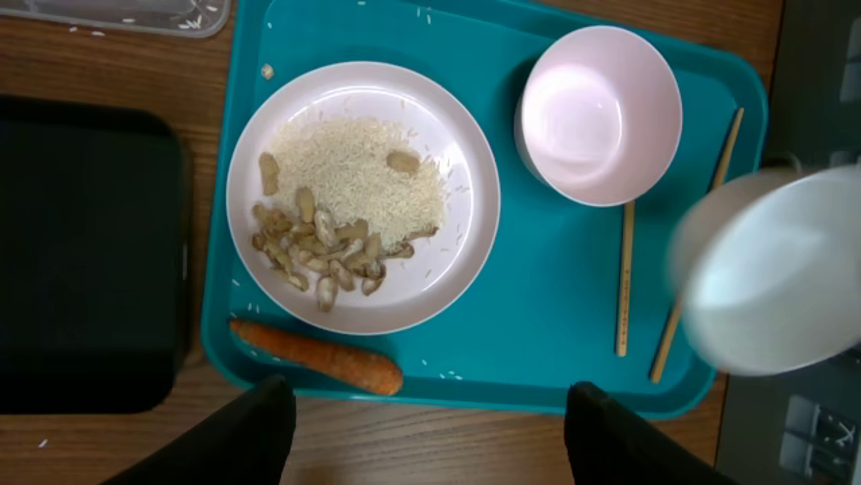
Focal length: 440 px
[request] How far forward until the jaws are level with the teal tray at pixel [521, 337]? In inches, please. Leave out the unit.
[reply] 8.3
[request] Give the sideways, vertical and forward/back distances from the fingertips to the round plate at pixel [359, 89]. In inches, please. Leave out the unit. Use signs: + is right and up and forward.
[reply] [-2.0, +1.4, +9.7]
[request] The teal tray sideways from the fingers: how far? In inches, please. Leave out the unit. Use signs: + is right.
[reply] +2.8
